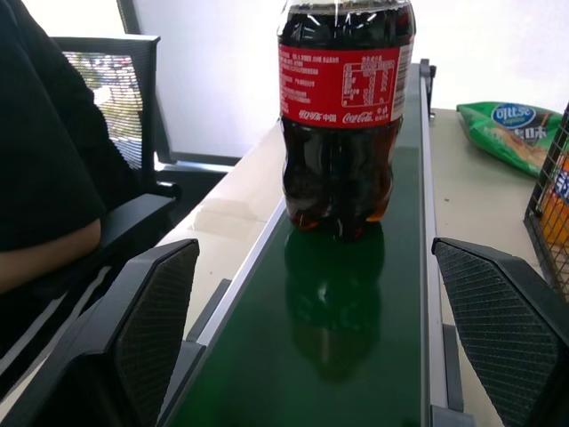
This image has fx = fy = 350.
How far is the surface at (236, 236) from where the picture was taken?
A) 201.9 cm
B) 60.6 cm
C) 33.2 cm
D) 110.7 cm
C)
Could you estimate how far the surface at (244, 406) is from the camera?
A) 11.4 cm
B) 6.3 cm
A)
distance from the surface at (509, 371) to the surface at (369, 267)?
A) 10.2 cm
B) 14.7 cm
A)
